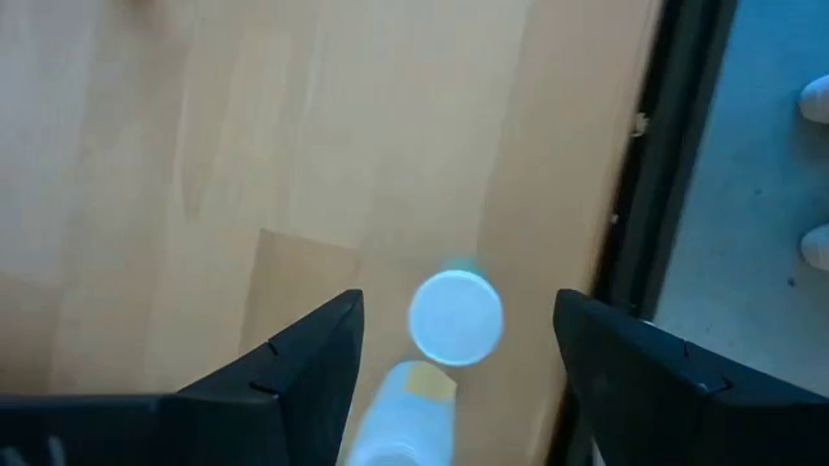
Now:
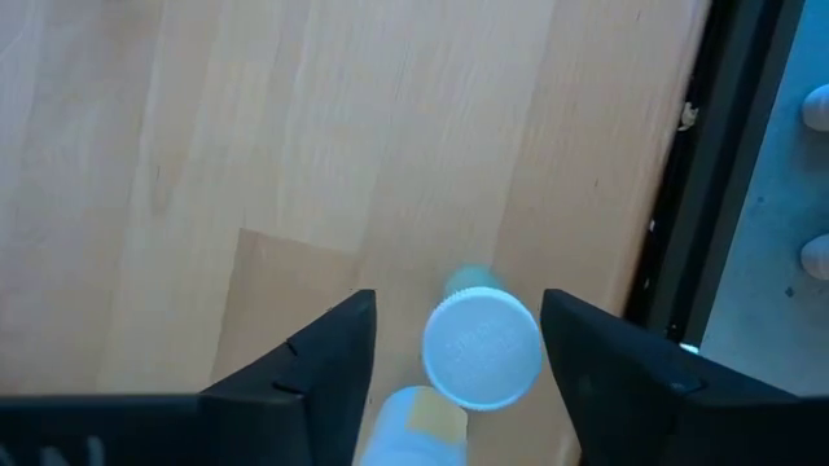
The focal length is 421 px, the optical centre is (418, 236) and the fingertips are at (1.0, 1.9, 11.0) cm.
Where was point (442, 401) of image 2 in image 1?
[433, 371]
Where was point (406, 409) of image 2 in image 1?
[403, 380]
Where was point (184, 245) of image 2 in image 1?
[212, 244]
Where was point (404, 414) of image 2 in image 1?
[401, 384]
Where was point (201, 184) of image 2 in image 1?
[225, 191]
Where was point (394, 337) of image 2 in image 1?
[390, 320]
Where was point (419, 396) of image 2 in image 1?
[413, 369]
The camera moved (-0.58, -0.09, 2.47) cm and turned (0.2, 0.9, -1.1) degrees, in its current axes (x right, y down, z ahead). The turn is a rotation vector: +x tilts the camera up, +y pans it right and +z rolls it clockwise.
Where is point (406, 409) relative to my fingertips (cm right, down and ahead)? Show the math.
In image 1: (403, 380)
Lens distortion: small
Without the rotation = (403, 380) rotated by (-0.2, -0.9, 1.1) degrees = (394, 381)
Parallax in y = 381 − 409 = -28 px
Pixels from centre = 381 − 236 = 145 px
Depth = (focal length × move down − pixels from centre × move ahead) ÷ parallax = (421 × (-0.09) − 145 × 2.47) ÷ (-28) = (-37.89 − 358.15) ÷ (-28) = -396.04 ÷ (-28) = 14.1 cm
Right of the camera = (x − centre x) × depth ÷ focal length = (406 − 418) × 14.1 ÷ 421 = -0.4 cm
Down from the camera = (y − centre y) × depth ÷ focal length = (409 − 236) × 14.1 ÷ 421 = 5.8 cm
From the fingertips = (right, down, depth) − fingertips = (-0.4, 5.8, 14.1) − (1.0, 1.9, 11.0) = (-1.4, 3.9, 3.1) cm
Between the fingers? no
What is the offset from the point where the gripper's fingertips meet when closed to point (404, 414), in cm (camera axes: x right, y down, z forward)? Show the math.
In image 1: (401, 384)
Lens distortion: small
Without the rotation = (401, 384) rotated by (-0.2, -0.9, 1.1) degrees = (391, 385)
Parallax in y = 385 − 414 = -29 px
Pixels from centre = 385 − 236 = 149 px
Depth = (focal length × move down − pixels from centre × move ahead) ÷ parallax = (421 × (-0.09) − 149 × 2.47) ÷ (-29) = (-37.89 − 368.03) ÷ (-29) = -405.92 ÷ (-29) = 14.0 cm
Right of the camera = (x − centre x) × depth ÷ focal length = (404 − 418) × 14.0 ÷ 421 = -0.5 cm
Down from the camera = (y − centre y) × depth ÷ focal length = (414 − 236) × 14.0 ÷ 421 = 5.9 cm
From the fingertips = (right, down, depth) − fingertips = (-0.5, 5.9, 14.0) − (1.0, 1.9, 11.0) = (-1.5, 4.0, 3.0) cm
Between the fingers? no
